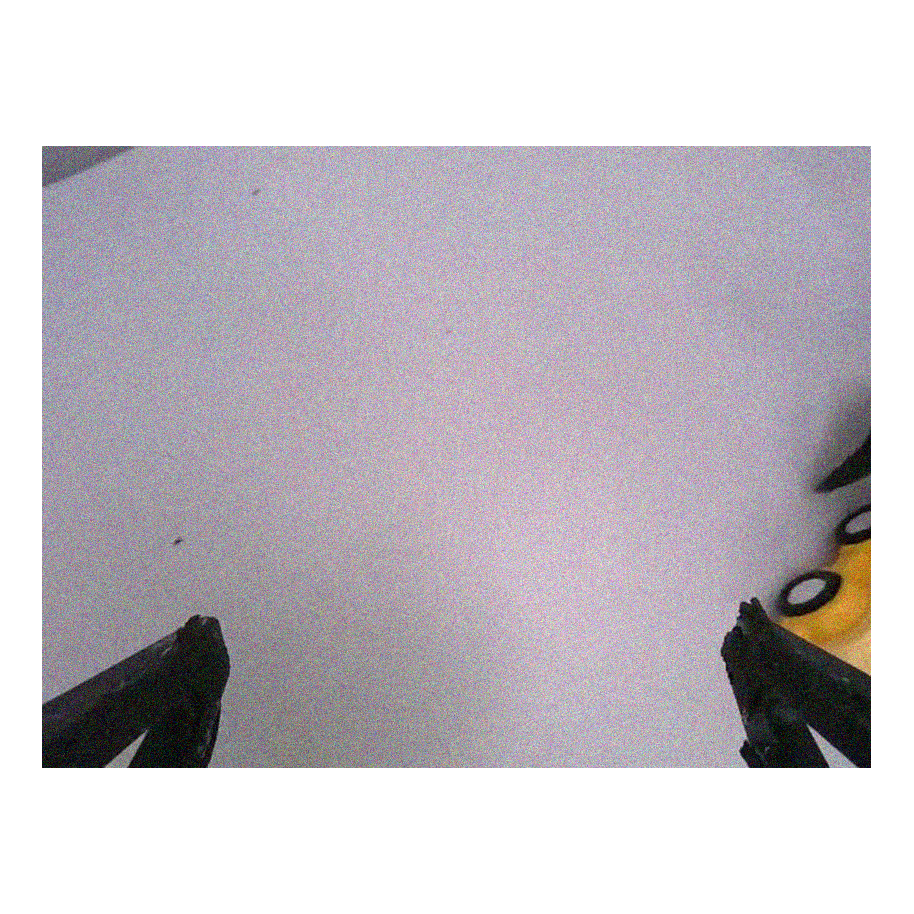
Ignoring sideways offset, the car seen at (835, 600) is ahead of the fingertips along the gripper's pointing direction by 9.1 cm.
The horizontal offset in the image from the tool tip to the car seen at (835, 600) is 15.2 cm to the right.
